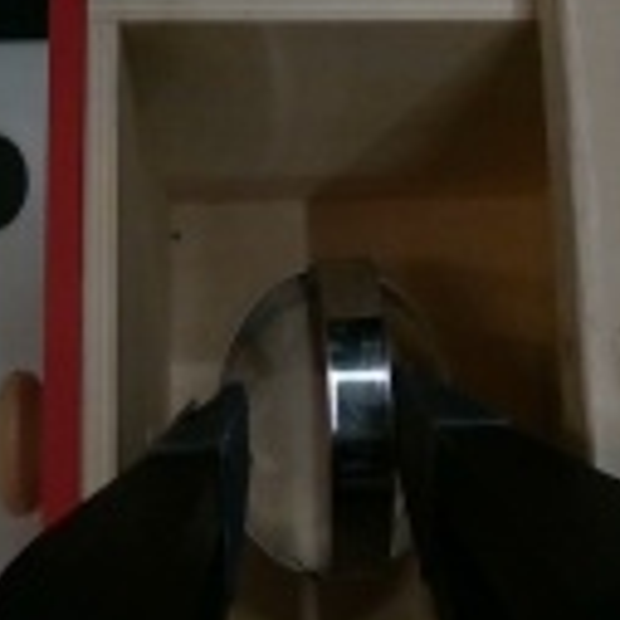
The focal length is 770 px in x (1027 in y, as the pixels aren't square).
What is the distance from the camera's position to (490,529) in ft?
0.318

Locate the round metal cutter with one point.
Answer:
(339, 383)

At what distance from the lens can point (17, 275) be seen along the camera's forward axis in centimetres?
23.0

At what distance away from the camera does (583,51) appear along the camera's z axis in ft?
0.393

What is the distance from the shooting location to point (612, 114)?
0.389 feet

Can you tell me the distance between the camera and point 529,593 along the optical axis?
0.284ft

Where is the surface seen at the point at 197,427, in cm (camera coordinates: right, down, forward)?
(-1.8, 1.4, 12.0)

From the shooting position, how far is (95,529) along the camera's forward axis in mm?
90

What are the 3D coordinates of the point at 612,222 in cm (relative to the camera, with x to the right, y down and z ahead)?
(4.5, -1.0, 11.6)

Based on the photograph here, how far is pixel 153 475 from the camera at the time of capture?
0.103 meters

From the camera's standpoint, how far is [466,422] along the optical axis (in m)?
0.116
